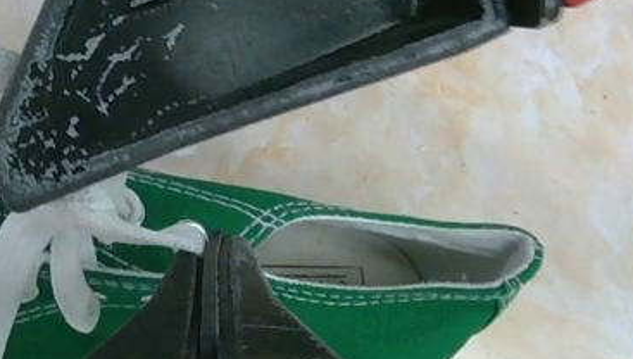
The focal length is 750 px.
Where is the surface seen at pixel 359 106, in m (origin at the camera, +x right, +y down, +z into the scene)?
(0.016, -0.029, 0.300)

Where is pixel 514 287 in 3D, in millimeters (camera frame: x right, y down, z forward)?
(55, 30, 219)

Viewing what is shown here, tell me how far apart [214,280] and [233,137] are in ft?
0.51

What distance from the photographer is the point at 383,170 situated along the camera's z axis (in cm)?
29.4

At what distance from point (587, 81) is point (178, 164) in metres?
0.20

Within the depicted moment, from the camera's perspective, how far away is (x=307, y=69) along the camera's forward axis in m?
0.12

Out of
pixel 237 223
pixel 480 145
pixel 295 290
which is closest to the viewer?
pixel 295 290

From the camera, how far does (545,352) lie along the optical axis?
11.68 inches

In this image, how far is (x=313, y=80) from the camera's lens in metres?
0.12

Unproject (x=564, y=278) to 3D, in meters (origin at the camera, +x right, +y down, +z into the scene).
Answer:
(0.097, 0.039, 0.313)

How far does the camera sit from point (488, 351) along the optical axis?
0.29 meters

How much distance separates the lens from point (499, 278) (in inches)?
8.80

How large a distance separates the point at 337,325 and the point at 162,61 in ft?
0.39

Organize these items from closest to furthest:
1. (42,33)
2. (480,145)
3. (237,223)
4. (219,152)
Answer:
(42,33), (237,223), (219,152), (480,145)

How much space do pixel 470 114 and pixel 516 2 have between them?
21.6cm

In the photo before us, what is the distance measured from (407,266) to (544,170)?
0.383 feet

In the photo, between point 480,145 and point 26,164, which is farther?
point 480,145

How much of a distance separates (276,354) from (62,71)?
0.06 m

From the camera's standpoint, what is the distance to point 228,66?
117 mm

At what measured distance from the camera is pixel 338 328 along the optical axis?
0.21 metres

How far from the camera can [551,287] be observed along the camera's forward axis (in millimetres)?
308

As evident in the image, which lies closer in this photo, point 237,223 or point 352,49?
point 352,49
